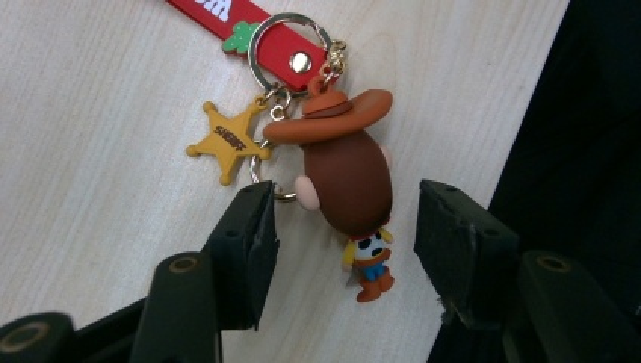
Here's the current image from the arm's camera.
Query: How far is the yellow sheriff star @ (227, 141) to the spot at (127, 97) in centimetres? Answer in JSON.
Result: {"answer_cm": 3.9}
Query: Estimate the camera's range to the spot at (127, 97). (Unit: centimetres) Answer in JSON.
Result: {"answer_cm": 11.5}
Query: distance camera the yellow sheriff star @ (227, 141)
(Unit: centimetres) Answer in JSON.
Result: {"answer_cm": 11.3}
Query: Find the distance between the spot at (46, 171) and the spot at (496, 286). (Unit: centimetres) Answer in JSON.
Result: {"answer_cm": 14.3}
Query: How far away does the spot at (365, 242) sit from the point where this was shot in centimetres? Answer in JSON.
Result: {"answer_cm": 10.7}
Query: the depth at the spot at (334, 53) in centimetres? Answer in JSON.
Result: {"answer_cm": 11.0}
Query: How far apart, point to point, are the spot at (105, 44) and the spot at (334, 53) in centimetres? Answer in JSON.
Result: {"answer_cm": 8.0}
